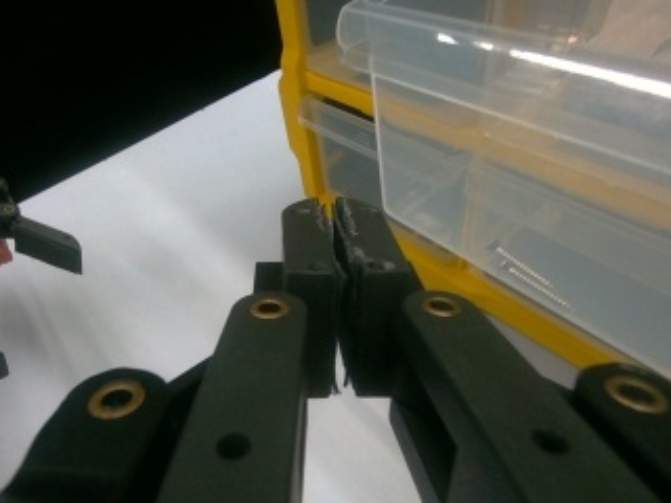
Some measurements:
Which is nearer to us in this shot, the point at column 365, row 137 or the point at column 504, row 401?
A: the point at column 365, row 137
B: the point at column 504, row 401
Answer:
B
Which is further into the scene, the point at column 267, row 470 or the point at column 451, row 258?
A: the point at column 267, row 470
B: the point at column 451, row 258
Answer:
B
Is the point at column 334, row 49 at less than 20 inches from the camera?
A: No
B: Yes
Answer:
B
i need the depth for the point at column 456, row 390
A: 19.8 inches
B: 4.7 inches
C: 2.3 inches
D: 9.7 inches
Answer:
C
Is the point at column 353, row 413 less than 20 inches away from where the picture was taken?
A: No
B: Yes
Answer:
B
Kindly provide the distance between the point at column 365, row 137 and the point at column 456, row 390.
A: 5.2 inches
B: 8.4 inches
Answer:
B
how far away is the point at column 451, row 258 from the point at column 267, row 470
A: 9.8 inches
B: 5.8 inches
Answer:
A
